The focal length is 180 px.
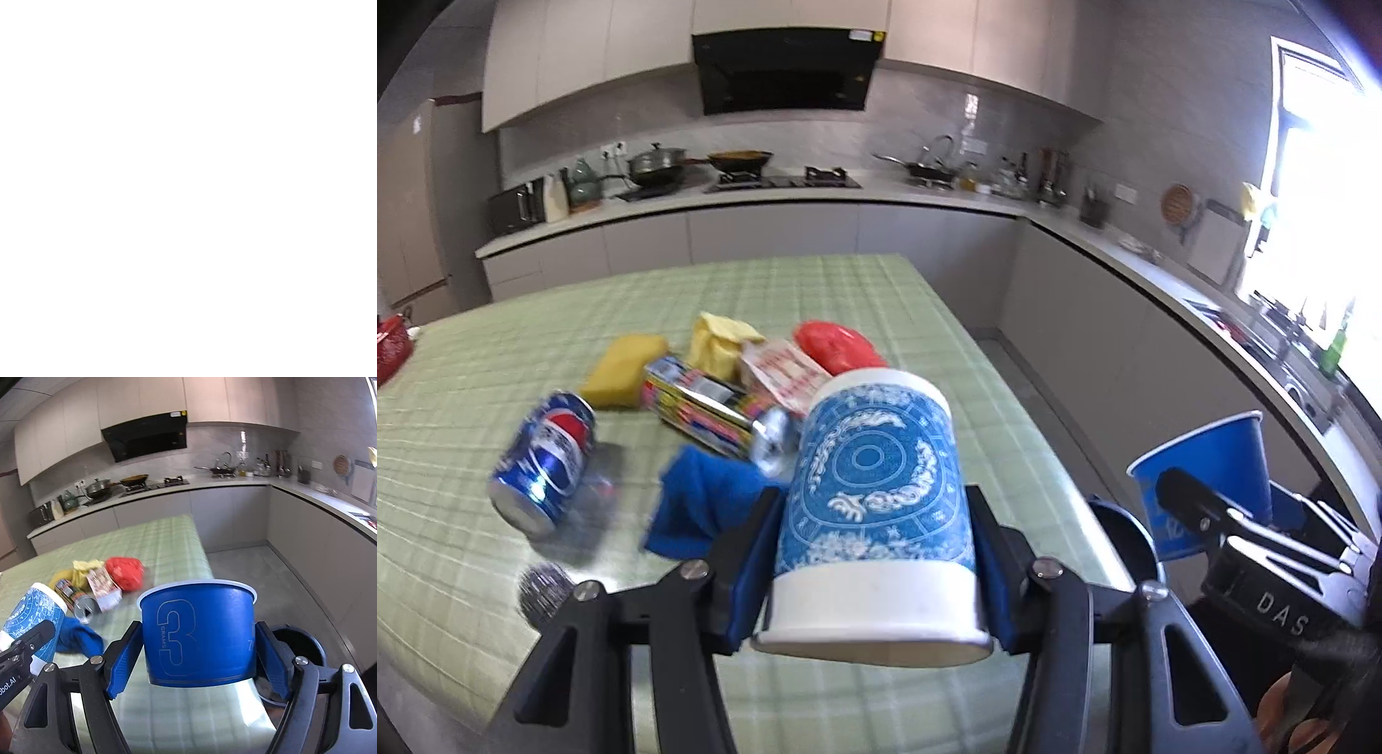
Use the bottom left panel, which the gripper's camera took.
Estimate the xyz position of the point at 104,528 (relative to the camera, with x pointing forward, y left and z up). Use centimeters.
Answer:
(169.8, 88.7, 39.6)

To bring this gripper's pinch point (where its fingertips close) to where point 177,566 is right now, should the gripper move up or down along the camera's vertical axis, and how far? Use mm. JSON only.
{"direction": "up", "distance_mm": 43}

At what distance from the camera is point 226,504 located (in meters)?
1.711

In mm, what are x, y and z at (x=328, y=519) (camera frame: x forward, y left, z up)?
(923, -954, 336)

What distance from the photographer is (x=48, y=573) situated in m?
0.480

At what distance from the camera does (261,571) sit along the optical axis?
1.657 metres

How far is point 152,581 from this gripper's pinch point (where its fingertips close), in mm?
250

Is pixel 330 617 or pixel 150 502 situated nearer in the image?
pixel 330 617

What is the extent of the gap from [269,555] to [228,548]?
47.7cm

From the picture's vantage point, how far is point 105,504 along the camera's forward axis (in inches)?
62.46

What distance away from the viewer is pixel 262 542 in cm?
200.4

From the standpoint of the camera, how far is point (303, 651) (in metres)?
0.399

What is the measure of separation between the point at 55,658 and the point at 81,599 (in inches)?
4.90

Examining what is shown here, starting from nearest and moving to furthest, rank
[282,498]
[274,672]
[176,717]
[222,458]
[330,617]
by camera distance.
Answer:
[274,672] → [176,717] → [330,617] → [282,498] → [222,458]

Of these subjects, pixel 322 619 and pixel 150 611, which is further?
pixel 322 619

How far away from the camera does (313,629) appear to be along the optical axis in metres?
1.025

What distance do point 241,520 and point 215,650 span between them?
75.46 inches

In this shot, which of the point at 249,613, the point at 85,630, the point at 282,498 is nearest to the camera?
the point at 249,613

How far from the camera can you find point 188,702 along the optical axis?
0.163 metres

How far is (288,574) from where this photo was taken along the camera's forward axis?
1557mm

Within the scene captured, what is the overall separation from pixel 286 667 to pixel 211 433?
7.608 feet

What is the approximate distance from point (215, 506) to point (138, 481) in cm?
86.8

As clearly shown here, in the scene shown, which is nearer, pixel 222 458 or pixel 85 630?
pixel 85 630

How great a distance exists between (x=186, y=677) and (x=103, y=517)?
1870 mm

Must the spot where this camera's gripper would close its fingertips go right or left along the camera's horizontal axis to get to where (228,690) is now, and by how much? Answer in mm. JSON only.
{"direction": "right", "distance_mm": 38}

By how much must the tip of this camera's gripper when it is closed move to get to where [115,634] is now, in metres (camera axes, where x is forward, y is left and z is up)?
(0.133, 0.128, -0.066)

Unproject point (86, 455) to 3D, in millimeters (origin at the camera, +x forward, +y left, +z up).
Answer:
(1636, 1282, 1382)
